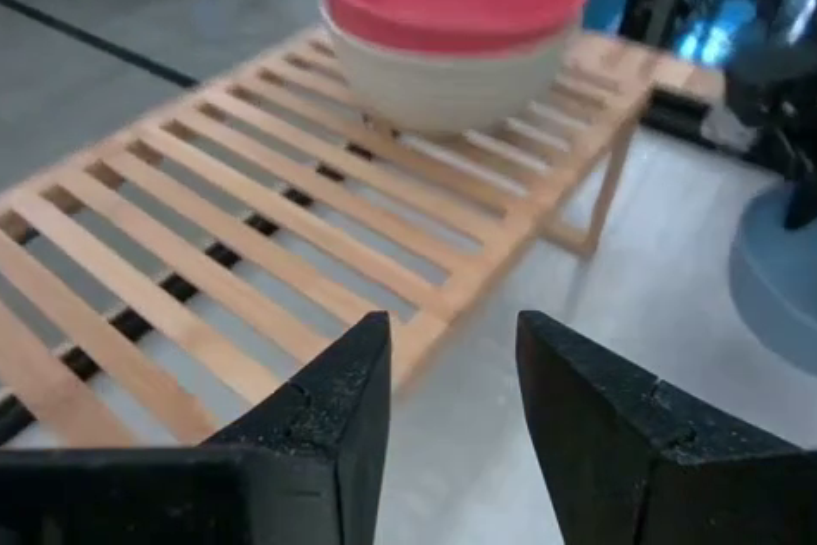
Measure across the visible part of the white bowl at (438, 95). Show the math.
Physical size ≈ 12.0 cm
Edges: (344, 68), (550, 84)
Apparent size = √((550 - 344)² + (84 - 68)²) = 207 px
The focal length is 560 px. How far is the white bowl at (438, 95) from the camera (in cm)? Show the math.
Distance = focal length · physical size / apparent size = 560 · 12.0 / 207 = 32.5 cm
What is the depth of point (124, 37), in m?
2.752
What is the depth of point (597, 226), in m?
0.501
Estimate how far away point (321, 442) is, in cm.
5.9
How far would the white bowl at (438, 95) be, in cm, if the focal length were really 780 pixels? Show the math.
Distance = focal length · physical size / apparent size = 780 · 12.0 / 207 = 45.2 cm
